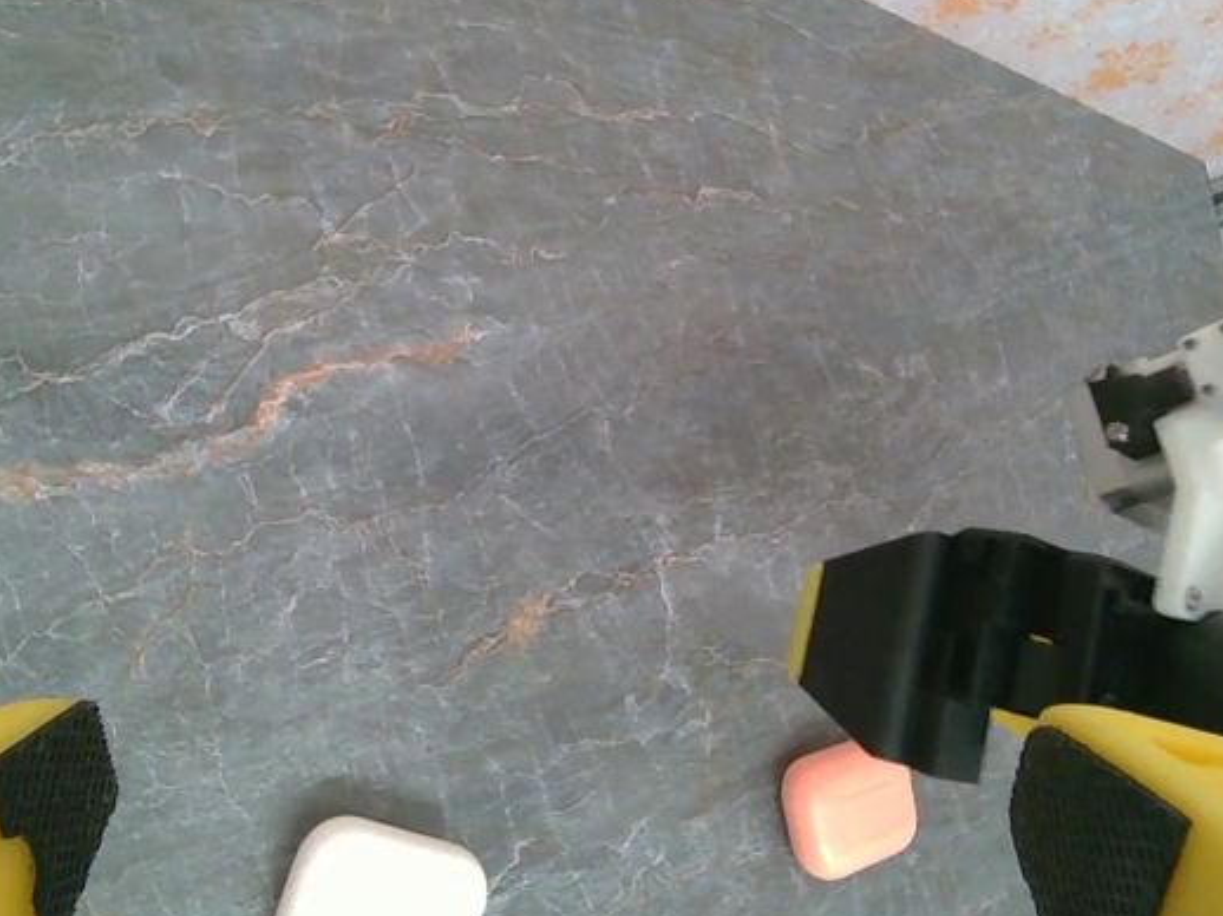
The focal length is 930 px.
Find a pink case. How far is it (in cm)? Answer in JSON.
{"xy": [846, 808], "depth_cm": 35.0}
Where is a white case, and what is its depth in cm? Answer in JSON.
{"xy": [378, 900], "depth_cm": 26.1}
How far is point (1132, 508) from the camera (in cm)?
25.9
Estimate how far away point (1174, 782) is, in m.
0.072
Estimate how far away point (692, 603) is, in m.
0.361
